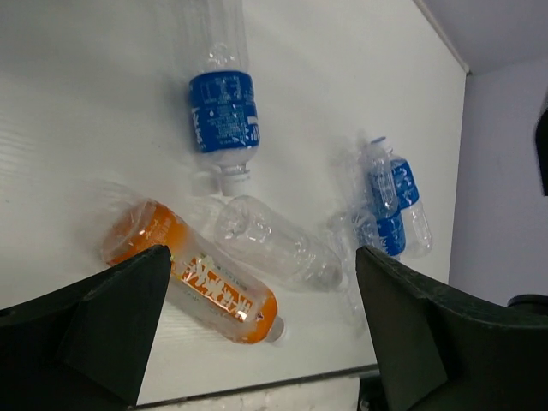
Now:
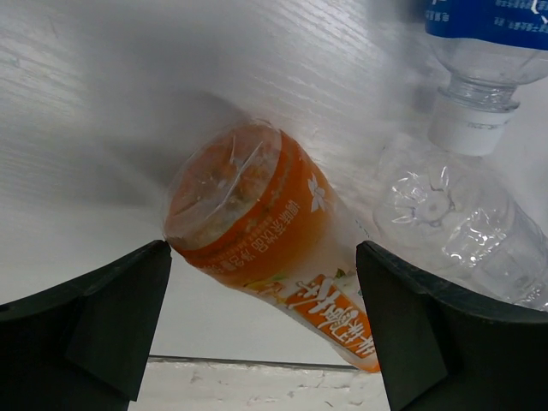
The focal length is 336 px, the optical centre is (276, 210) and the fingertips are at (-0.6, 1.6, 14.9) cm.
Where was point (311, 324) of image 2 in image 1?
[199, 294]
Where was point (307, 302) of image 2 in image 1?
[193, 277]
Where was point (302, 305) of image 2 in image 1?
[191, 279]
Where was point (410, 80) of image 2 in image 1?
[205, 175]
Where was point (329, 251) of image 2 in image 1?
[193, 243]
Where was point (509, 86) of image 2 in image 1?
[242, 163]
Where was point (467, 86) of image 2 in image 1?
[227, 168]
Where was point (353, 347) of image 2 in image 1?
[232, 312]
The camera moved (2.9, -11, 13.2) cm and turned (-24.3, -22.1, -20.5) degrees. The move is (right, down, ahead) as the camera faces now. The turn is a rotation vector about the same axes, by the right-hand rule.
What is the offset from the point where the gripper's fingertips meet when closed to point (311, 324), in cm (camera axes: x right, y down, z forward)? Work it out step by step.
In image 1: (199, 294)
Lens distortion: small
Corrected for the turn = (199, 294) rotated by (24.3, 22.1, 20.5) degrees = (331, 142)
Disparity in y = 142 - 324 = -182 px
Pixels from centre = 142 - 210 = -68 px
Depth = (focal length * move down - pixels from centre * move ahead) / disparity = (336 * (-11) - (-68) * 13.2) / (-182) = (-3696 - (-897.6)) / (-182) = -2798.4 / (-182) = 15.4 cm
Right of the camera = (x - centre x) * depth / focal length = (311 - 276) * 15.4 / 336 = 1.6 cm
Down from the camera = (y - centre y) * depth / focal length = (324 - 210) * 15.4 / 336 = 5.2 cm
From the fingertips = (right, down, depth) - fingertips = (1.6, 5.2, 15.4) - (-0.6, 1.6, 14.9) = (2.2, 3.6, 0.5) cm
Would the fingertips close on that exact spot? no
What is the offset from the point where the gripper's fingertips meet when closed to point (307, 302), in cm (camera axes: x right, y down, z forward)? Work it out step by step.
In image 1: (193, 277)
Lens distortion: small
Corrected for the turn = (193, 277) rotated by (24.3, 22.1, 20.5) degrees = (331, 124)
Disparity in y = 124 - 302 = -178 px
Pixels from centre = 124 - 210 = -86 px
Depth = (focal length * move down - pixels from centre * move ahead) / disparity = (336 * (-11) - (-86) * 13.2) / (-178) = (-3696 - (-1135.2)) / (-178) = -2560.8 / (-178) = 14.4 cm
Right of the camera = (x - centre x) * depth / focal length = (307 - 276) * 14.4 / 336 = 1.3 cm
Down from the camera = (y - centre y) * depth / focal length = (302 - 210) * 14.4 / 336 = 3.9 cm
From the fingertips = (right, down, depth) - fingertips = (1.3, 3.9, 14.4) - (-0.6, 1.6, 14.9) = (1.9, 2.3, -0.5) cm
Would the fingertips close on that exact spot? maybe
